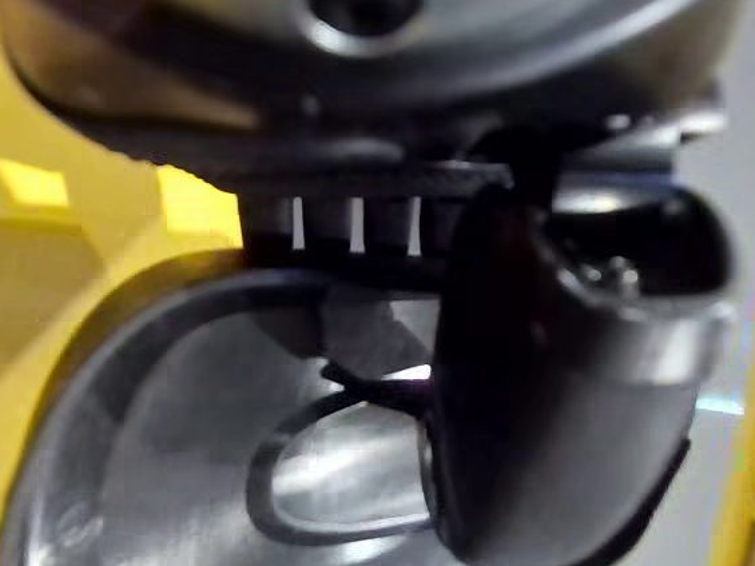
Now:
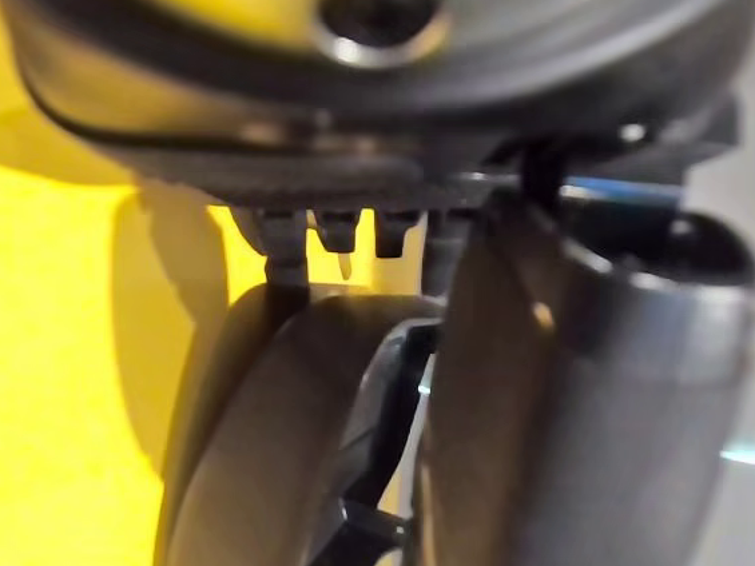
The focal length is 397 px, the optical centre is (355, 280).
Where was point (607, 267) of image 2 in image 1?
on the gripper
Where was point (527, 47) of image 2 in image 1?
moved
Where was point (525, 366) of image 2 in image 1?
on the gripper
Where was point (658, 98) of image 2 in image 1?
on the gripper
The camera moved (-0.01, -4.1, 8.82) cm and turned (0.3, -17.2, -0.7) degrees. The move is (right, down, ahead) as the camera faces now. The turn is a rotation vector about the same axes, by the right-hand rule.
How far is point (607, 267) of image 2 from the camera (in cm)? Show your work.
In image 1: it moves with the camera, so can't triangulate
Depth by eye ≈ 4.0 cm
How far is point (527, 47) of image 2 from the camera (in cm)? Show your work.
In image 1: it moved, so can't triangulate
Depth by eye ≈ 4.2 cm
